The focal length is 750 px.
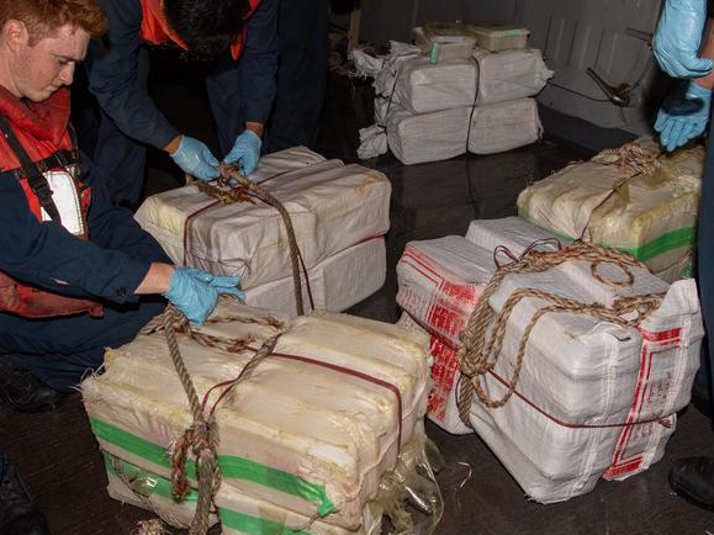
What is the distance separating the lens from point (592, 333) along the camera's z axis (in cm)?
180

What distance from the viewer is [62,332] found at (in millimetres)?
2175

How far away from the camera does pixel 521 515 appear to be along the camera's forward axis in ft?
6.79

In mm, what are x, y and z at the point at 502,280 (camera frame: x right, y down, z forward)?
(396, 35, 2035)

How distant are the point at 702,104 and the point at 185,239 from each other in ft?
5.74

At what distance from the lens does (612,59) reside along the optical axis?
440cm

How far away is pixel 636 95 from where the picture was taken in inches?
170

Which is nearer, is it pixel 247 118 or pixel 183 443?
pixel 183 443

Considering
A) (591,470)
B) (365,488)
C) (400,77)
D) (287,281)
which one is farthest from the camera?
(400,77)

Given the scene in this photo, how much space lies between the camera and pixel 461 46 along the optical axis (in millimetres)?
4094

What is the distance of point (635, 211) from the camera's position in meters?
2.50

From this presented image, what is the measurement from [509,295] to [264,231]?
79 centimetres

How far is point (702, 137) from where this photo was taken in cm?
307

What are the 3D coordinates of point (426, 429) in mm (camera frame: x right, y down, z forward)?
(216, 507, 2350)

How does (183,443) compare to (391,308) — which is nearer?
(183,443)

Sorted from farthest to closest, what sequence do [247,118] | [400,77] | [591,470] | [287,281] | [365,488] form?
[400,77] > [247,118] > [287,281] > [591,470] > [365,488]

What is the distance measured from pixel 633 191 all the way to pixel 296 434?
162cm

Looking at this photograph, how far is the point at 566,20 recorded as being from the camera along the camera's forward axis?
4.59 meters

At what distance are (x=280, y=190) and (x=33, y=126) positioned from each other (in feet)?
2.72

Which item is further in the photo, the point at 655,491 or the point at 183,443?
the point at 655,491

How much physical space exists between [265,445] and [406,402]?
347 mm

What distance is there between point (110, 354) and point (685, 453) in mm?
1723

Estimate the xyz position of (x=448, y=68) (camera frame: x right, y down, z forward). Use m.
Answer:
(0.49, -1.06, 3.99)
